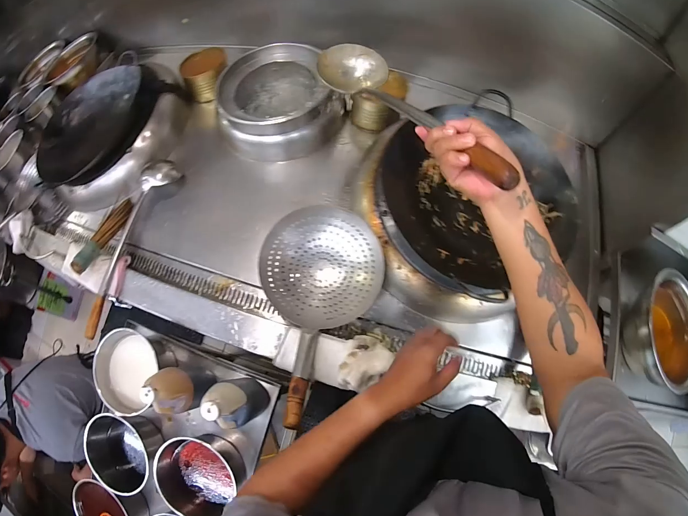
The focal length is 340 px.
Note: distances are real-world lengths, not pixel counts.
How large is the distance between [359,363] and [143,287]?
53.1cm

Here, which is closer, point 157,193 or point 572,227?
point 572,227

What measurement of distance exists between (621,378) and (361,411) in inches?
26.43

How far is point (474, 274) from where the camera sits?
654 millimetres

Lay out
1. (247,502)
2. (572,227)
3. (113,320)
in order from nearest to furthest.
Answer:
(247,502)
(572,227)
(113,320)

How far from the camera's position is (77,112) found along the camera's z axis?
33.13 inches

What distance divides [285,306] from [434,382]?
1.163 ft

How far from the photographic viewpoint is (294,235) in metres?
0.75

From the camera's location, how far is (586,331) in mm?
310

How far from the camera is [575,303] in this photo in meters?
0.32

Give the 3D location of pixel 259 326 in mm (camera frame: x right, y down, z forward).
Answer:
(-180, 143, 699)

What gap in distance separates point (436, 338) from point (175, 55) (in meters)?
1.24

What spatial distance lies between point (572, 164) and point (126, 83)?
1.34m

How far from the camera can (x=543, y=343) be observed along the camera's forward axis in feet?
1.09

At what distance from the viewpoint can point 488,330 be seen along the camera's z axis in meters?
1.28

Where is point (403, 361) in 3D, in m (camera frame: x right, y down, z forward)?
(0.081, 0.141, 0.447)

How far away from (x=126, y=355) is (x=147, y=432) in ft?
0.63

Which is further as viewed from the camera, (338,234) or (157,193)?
(157,193)

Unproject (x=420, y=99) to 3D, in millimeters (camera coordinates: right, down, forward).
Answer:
(208, -453, 878)

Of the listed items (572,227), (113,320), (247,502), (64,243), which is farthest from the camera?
(113,320)

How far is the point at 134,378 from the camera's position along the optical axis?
565mm

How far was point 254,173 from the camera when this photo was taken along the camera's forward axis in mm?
959

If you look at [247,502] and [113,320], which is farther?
[113,320]
